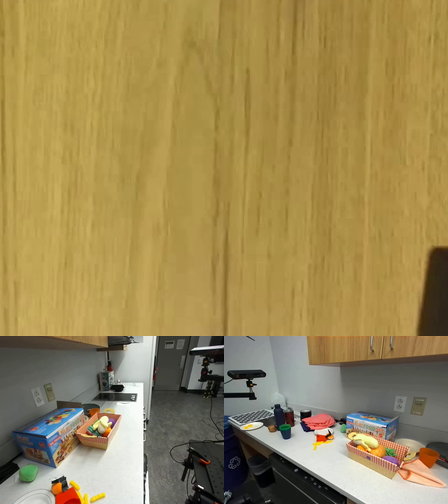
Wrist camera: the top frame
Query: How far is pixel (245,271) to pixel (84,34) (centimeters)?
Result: 12.9 centimeters
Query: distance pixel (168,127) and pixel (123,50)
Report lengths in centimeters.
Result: 4.0 centimeters
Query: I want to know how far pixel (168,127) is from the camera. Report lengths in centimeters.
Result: 37.2 centimeters
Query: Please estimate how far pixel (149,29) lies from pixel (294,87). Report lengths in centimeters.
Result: 6.9 centimeters
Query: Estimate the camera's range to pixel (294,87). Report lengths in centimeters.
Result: 38.3 centimeters
